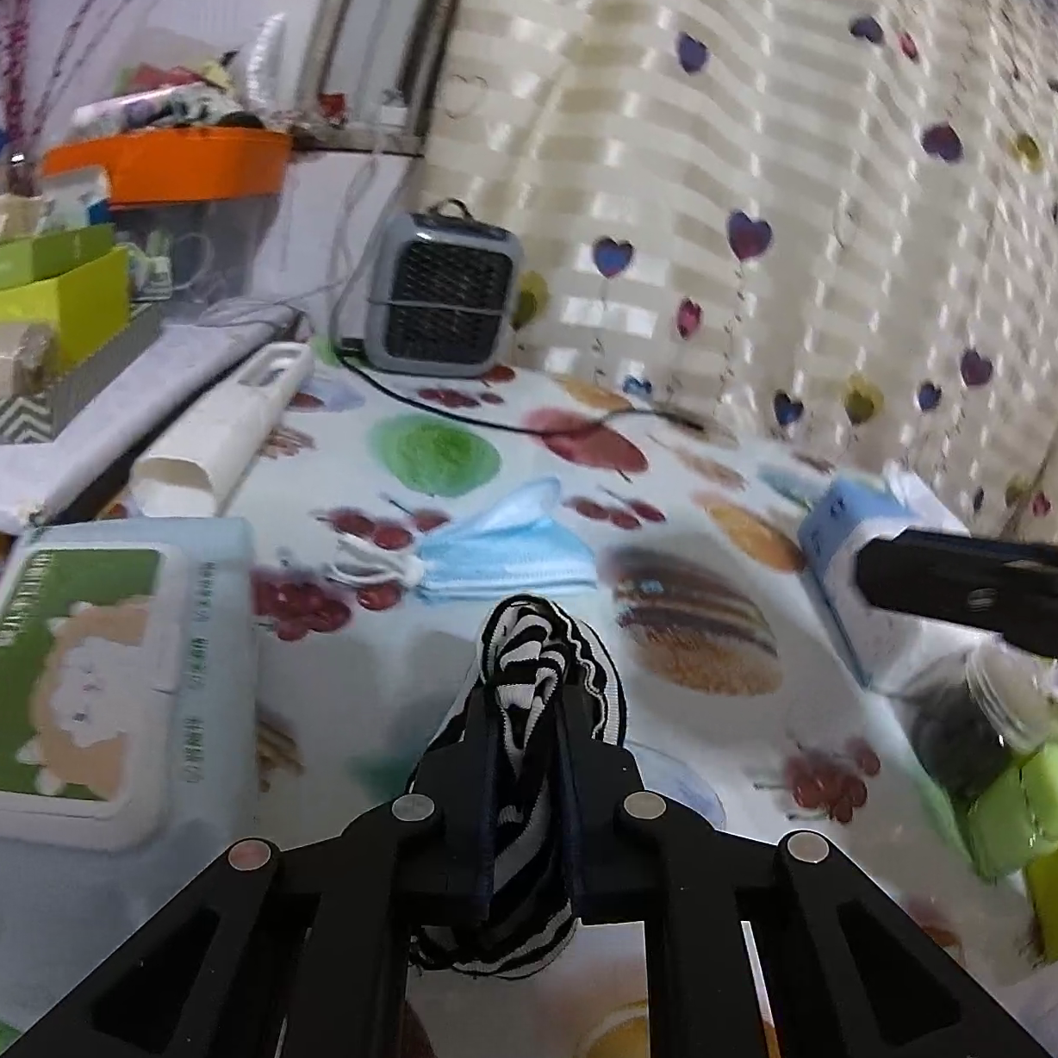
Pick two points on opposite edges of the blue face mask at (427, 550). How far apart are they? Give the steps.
Physical span ≈ 10.9 cm
Edge pixels: (335, 561), (573, 533)
Span in the image = √((573 − 335)² + (561 − 533)²) = 240 px
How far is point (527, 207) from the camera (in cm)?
46.7
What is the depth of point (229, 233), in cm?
44.0
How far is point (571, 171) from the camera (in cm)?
43.5
